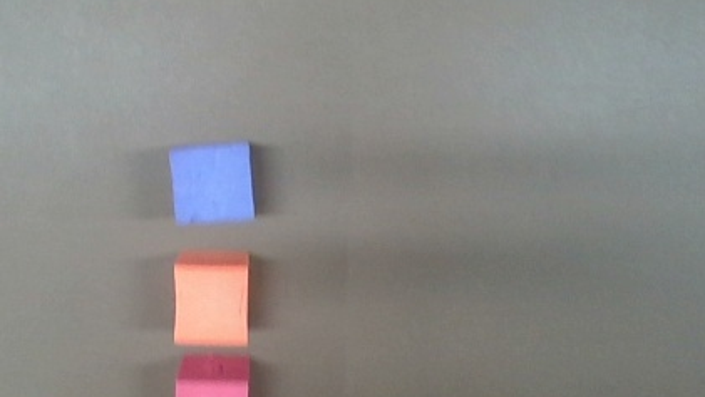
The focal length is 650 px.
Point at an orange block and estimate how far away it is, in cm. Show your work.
Location: (210, 278)
Edges: (176, 299), (247, 299)
Apparent size = 247 - 176 = 71 px
Physical size ~ 5.7 cm
Depth = focal length * physical size / apparent size = 650 * 5.7 / 71 = 52.2 cm
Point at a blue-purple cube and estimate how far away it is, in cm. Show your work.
Location: (213, 173)
Edges: (173, 186), (252, 181)
Apparent size = sqrt((252 - 173)**2 + (186 - 181)**2) = 79 px
Physical size ~ 6.1 cm
Depth = focal length * physical size / apparent size = 650 * 6.1 / 79 = 50.2 cm
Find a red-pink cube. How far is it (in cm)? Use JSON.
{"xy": [213, 382], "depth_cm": 53.4}
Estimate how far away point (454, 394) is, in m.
0.600
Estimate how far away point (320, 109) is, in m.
0.558
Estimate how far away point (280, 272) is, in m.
0.579
